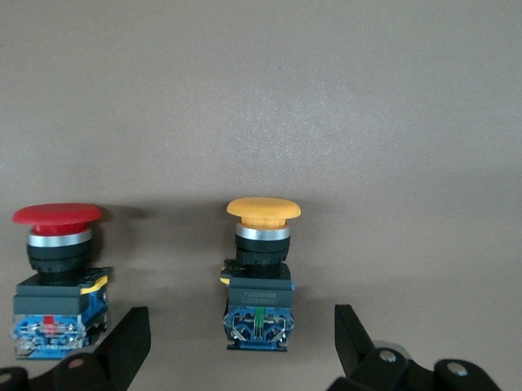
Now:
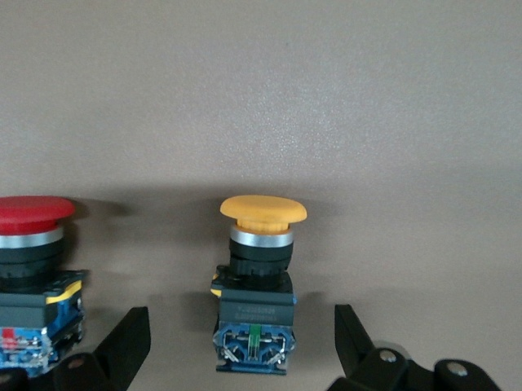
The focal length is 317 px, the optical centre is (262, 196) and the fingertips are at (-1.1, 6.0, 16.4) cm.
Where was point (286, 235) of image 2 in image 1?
[284, 229]
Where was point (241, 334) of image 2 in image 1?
[247, 316]
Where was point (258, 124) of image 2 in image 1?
[256, 136]
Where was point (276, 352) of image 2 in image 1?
[278, 331]
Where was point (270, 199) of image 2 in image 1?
[269, 199]
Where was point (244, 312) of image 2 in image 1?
[249, 296]
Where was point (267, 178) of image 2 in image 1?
[266, 183]
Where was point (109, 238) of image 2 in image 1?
[130, 238]
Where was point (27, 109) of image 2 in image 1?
[57, 129]
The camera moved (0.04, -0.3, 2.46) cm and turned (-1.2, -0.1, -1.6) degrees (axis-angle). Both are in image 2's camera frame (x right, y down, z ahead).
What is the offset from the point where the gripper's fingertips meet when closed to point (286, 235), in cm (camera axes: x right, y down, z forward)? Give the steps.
Same point in image 1: (284, 229)
Lens distortion: small
With the camera's turn undone = (284, 229) rotated by (1.2, 0.1, 1.6) degrees = (284, 223)
Disparity in y = 223 - 235 = -12 px
Pixels from centre = 223 - 196 = 27 px
Depth = (focal length * move down - pixels from centre * move ahead) / disparity = (317 * (-0.3) - 27 * 2.46) / (-12) = (-95.1 - 66.42) / (-12) = -161.52 / (-12) = 13.5 cm
Right of the camera = (x - centre x) * depth / focal length = (286 - 262) * 13.5 / 317 = 1.0 cm
Down from the camera = (y - centre y) * depth / focal length = (235 - 196) * 13.5 / 317 = 1.7 cm
Offset = (right, down, depth) - fingertips = (1.0, 1.7, 13.5) - (-1.1, 6.0, 16.4) = (2.1, -4.3, -2.9) cm
If I closed now, would that point be between the fingertips? no
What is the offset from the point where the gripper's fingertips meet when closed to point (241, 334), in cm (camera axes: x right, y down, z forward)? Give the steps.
Same point in image 1: (247, 316)
Lens distortion: small
With the camera's turn undone = (247, 316) rotated by (1.2, 0.1, 1.6) degrees = (244, 308)
Disparity in y = 308 - 334 = -26 px
Pixels from centre = 308 - 196 = 112 px
Depth = (focal length * move down - pixels from centre * move ahead) / disparity = (317 * (-0.3) - 112 * 2.46) / (-26) = (-95.1 - 275.52) / (-26) = -370.62 / (-26) = 14.3 cm
Right of the camera = (x - centre x) * depth / focal length = (241 - 262) * 14.3 / 317 = -0.9 cm
Down from the camera = (y - centre y) * depth / focal length = (334 - 196) * 14.3 / 317 = 6.2 cm
Offset = (right, down, depth) - fingertips = (-0.9, 6.2, 14.3) - (-1.1, 6.0, 16.4) = (0.2, 0.2, -2.1) cm
If I closed now, would that point be between the fingertips? yes
